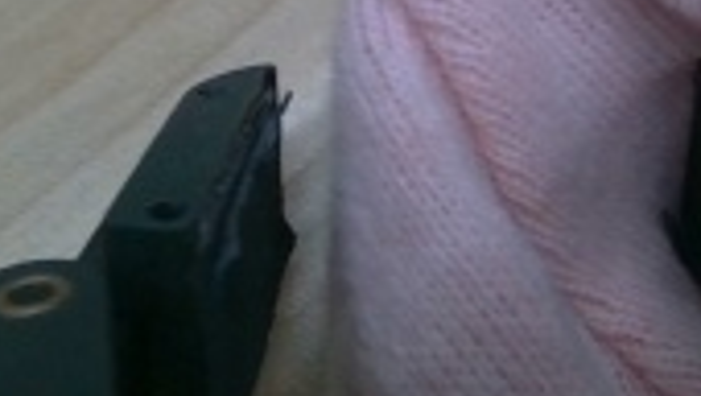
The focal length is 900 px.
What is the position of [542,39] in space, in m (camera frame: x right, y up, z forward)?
(0.023, 0.019, 0.105)

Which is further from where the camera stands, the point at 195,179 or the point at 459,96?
the point at 459,96

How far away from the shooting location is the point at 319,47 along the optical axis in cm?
12.1

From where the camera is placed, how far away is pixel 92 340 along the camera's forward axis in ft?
0.207

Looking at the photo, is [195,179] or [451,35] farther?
[451,35]

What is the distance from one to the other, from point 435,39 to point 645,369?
4.3 cm

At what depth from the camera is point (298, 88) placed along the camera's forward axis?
120 mm

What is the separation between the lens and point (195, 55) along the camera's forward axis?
0.120 m

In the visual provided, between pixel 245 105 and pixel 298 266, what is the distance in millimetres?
31

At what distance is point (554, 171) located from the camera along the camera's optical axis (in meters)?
0.092

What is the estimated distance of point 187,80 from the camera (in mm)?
120

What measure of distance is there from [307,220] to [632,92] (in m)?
0.045

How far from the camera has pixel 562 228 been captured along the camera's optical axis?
91 mm

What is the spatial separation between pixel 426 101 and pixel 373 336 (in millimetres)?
27

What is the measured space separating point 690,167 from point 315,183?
0.045 metres

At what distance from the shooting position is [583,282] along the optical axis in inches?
3.61

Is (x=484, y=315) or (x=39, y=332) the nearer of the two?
(x=39, y=332)

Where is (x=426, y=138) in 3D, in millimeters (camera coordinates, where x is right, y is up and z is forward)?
(9, 7, 102)

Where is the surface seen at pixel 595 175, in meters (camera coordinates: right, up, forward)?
(0.026, 0.002, 0.092)

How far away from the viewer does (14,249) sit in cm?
11.5
